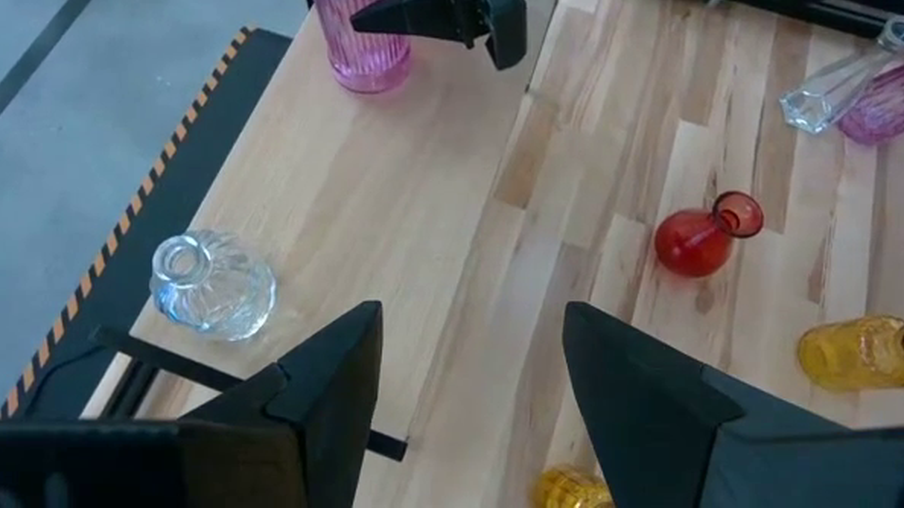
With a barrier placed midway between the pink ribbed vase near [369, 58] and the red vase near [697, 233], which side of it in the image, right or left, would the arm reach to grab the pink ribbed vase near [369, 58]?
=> Left.
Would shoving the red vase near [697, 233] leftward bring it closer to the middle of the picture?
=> Yes.
